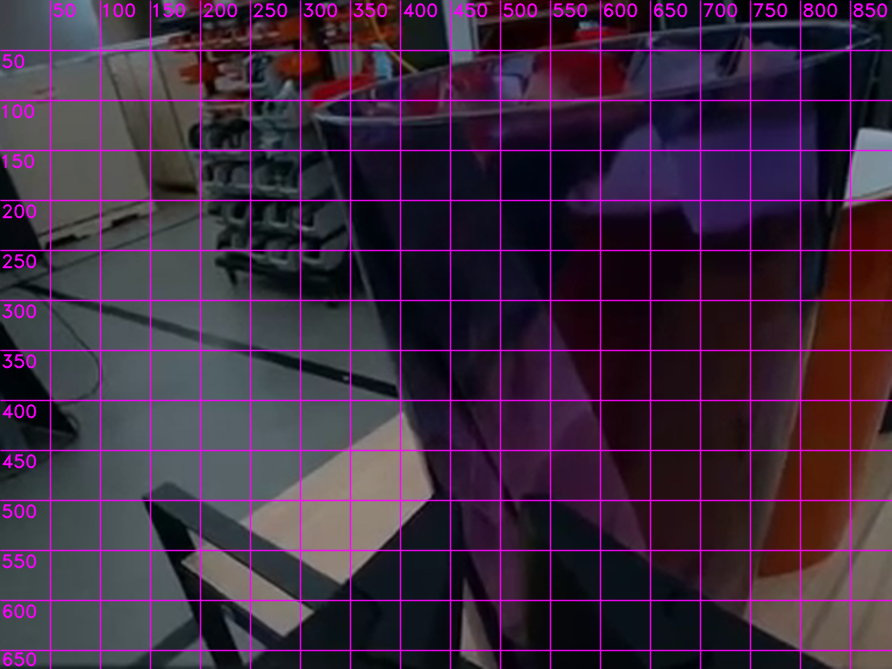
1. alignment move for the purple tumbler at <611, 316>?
16 mm right and 32 mm up should do it.
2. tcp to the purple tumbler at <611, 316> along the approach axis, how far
8 mm.
